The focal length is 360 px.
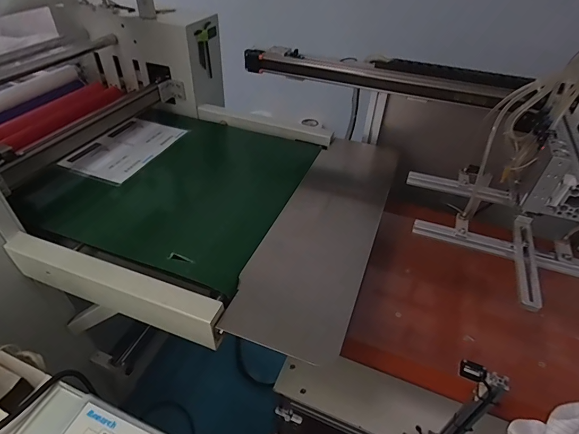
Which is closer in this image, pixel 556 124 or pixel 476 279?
pixel 556 124

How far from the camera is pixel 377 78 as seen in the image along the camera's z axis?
2.865 ft

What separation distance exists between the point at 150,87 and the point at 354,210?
0.712m

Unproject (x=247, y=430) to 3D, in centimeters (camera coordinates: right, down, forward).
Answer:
(-14.2, 72.5, 118.9)

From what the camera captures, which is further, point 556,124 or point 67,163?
point 67,163

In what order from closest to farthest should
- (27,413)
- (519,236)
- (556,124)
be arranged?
(27,413), (519,236), (556,124)

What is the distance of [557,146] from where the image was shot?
1.839 feet

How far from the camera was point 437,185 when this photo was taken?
28.34 inches

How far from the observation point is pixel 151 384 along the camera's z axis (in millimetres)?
1140

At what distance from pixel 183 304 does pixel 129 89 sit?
91.0cm

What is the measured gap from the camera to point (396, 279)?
100.2 centimetres

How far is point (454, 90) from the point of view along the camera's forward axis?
816 millimetres

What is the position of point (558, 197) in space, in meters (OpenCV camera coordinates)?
(0.406, -0.029, 0.548)

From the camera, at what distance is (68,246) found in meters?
0.631

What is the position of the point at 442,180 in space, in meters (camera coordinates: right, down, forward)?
(0.301, -0.072, 0.712)

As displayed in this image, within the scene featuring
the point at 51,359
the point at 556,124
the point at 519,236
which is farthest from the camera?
the point at 51,359

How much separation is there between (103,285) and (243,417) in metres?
0.880

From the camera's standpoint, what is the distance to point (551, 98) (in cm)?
73.3

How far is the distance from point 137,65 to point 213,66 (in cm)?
22.6

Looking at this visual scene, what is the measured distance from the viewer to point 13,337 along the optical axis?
2.622 feet

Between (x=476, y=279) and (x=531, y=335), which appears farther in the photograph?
(x=476, y=279)

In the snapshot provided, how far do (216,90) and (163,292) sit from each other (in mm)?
824

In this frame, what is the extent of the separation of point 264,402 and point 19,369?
2.955 feet
